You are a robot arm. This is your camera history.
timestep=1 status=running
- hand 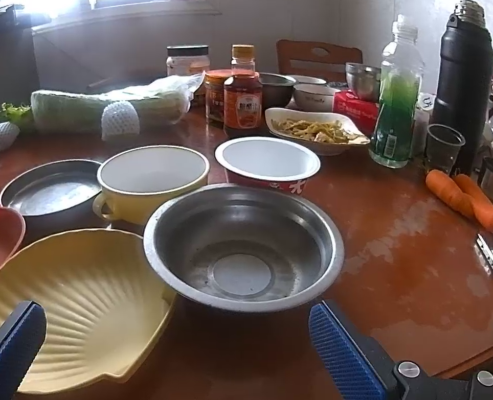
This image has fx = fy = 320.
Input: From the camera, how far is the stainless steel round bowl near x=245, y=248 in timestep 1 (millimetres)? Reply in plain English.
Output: It's 274 mm away.
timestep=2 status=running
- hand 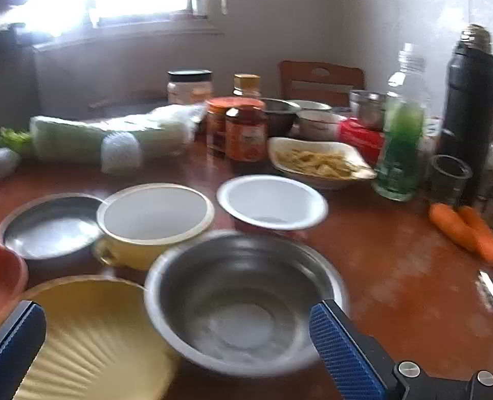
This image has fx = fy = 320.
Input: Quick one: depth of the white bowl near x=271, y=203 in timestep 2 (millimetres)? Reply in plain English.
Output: The depth is 368 mm.
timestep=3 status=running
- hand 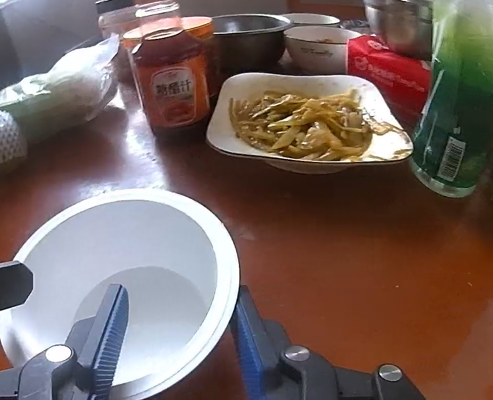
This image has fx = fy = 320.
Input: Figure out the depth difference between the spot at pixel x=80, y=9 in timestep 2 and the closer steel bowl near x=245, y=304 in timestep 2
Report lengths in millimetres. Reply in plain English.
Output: Just about 906 mm.
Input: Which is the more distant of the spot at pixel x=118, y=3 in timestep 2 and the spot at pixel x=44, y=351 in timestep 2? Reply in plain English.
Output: The spot at pixel x=118, y=3 in timestep 2 is the more distant one.
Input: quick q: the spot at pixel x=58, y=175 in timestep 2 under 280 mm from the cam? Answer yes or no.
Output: No
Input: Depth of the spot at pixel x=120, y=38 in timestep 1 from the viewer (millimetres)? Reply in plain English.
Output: It's roughly 1264 mm from the lens.
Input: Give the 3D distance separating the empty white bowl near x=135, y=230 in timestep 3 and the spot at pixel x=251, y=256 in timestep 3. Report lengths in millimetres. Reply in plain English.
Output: About 71 mm, straight-line.
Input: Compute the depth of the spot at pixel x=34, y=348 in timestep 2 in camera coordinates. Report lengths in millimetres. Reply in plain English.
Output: About 80 mm from the camera.
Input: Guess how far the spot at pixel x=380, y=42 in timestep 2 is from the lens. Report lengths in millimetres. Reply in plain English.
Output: Around 1144 mm.
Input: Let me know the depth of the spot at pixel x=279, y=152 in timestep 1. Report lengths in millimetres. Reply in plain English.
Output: About 366 mm.
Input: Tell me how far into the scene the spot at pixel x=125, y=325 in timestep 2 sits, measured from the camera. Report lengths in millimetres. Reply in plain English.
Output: It's roughly 214 mm from the lens.
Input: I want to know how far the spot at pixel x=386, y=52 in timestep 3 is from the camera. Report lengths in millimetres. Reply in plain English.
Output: Estimated at 282 mm.
